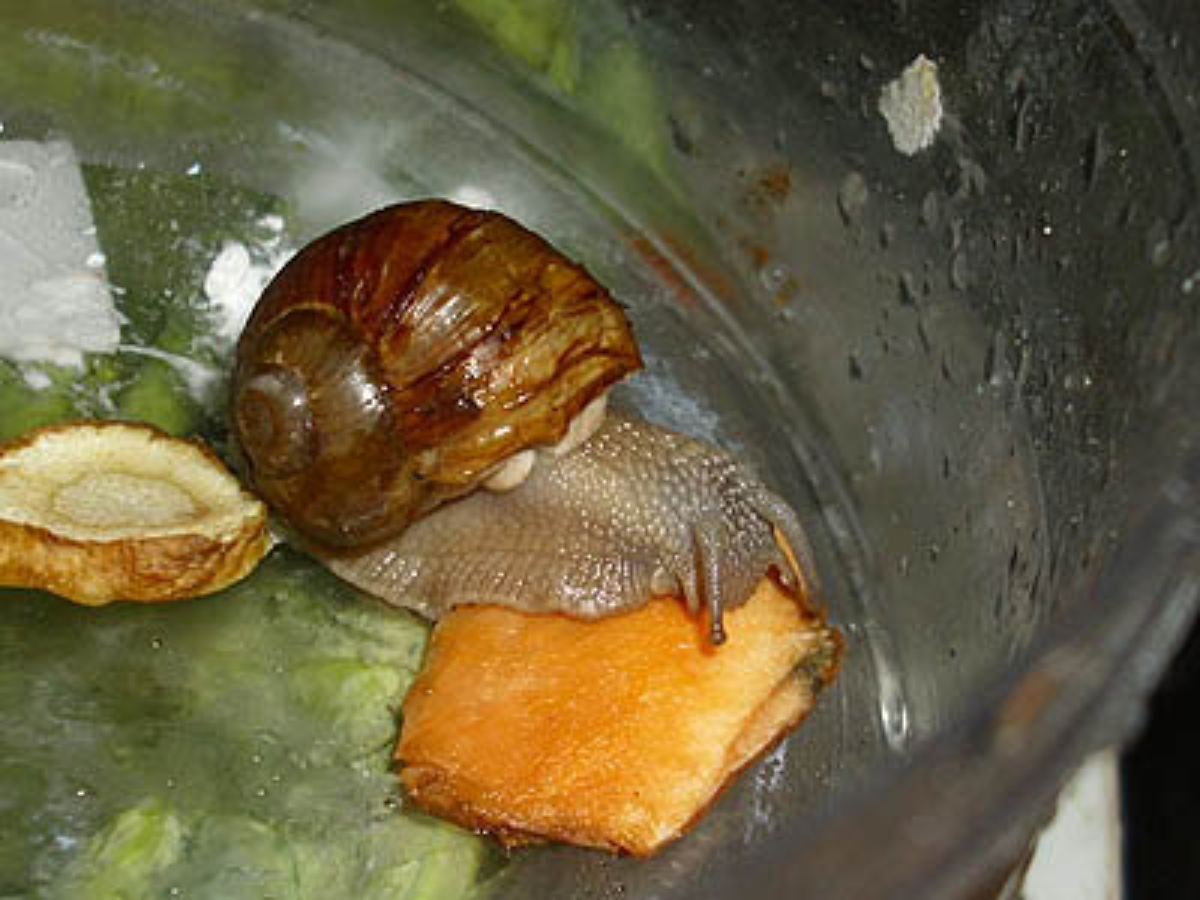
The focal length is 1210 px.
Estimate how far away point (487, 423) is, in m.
0.12
